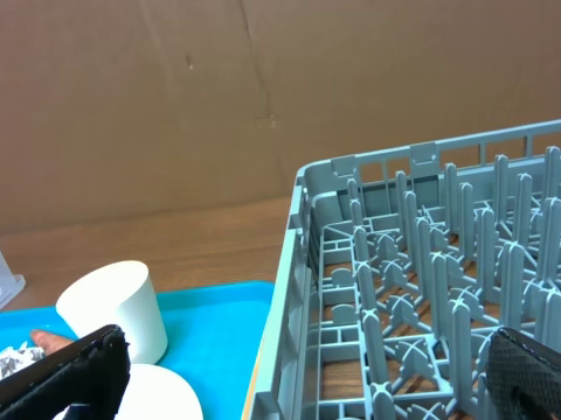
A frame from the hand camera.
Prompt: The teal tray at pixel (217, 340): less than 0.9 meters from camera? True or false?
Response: True

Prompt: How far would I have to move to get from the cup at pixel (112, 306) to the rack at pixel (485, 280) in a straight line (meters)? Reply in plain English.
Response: Approximately 0.312 meters.

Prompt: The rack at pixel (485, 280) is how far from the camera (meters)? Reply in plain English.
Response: I'd estimate 0.317 meters.

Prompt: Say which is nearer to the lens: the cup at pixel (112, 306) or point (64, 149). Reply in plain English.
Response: The cup at pixel (112, 306), it seems.

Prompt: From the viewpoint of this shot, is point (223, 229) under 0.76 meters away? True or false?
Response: True

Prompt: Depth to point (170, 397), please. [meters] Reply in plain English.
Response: Estimated at 0.297 meters.

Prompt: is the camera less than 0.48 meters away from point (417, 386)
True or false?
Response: True

